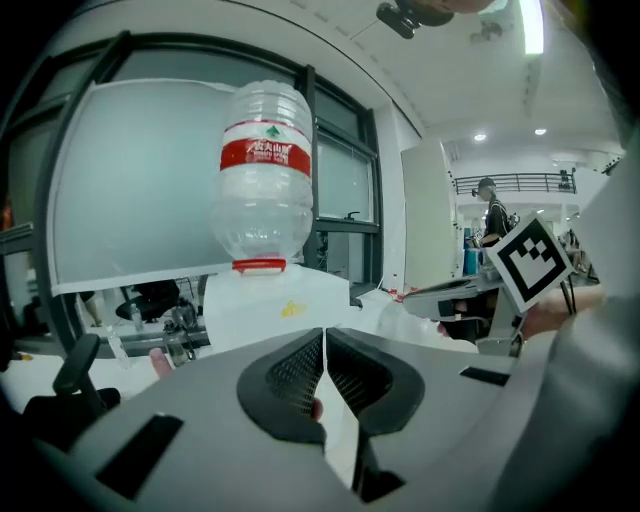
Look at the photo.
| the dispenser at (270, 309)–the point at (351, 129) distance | 192.9 centimeters |
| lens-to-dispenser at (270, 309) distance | 22.7 centimeters |
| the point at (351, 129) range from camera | 138.1 centimeters |
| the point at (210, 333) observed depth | 17.3 centimeters |
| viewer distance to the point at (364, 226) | 136.3 centimeters |
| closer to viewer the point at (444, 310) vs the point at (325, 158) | the point at (444, 310) |
